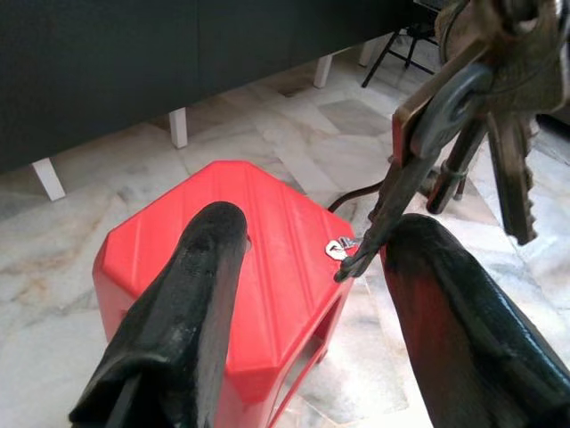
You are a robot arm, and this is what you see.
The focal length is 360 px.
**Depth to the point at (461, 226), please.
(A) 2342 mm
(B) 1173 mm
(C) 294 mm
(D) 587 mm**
(B)

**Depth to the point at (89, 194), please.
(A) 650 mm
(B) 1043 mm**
(B)

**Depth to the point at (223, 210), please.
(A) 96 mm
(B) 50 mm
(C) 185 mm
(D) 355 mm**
(A)

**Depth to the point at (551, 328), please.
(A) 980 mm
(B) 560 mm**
(A)

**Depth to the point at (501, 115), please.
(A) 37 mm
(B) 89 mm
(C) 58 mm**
(B)

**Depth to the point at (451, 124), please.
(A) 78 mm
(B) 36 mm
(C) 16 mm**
(A)

